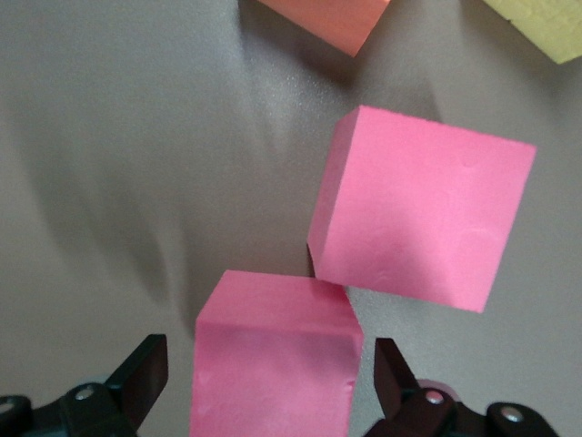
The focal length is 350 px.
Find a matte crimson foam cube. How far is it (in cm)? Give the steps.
Pixel: (419, 198)
Endpoints: (398, 293), (438, 123)
Size in pixels = √((438 - 398)² + (293 - 123)²) = 175 px
Actual size ≈ 5.8 cm
Distance from the camera = focal length · actual size / size in pixels = 350 · 5.8 / 175 = 11.6 cm
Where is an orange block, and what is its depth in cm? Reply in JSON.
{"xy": [344, 23], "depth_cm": 13.5}
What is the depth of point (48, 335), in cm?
18.4
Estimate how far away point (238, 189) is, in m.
0.174
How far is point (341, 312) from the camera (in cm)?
14.1
